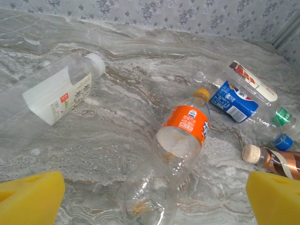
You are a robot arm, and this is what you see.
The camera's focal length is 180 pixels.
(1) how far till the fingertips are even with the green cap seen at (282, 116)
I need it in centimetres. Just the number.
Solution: 27.2
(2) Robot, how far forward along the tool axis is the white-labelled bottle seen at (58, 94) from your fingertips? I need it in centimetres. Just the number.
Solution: 15.4
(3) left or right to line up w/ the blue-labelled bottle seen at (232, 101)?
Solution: right
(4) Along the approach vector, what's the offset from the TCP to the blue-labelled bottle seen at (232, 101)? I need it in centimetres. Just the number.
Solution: 25.7
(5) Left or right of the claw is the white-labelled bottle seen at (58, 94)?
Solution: left
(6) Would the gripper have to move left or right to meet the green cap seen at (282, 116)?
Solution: right
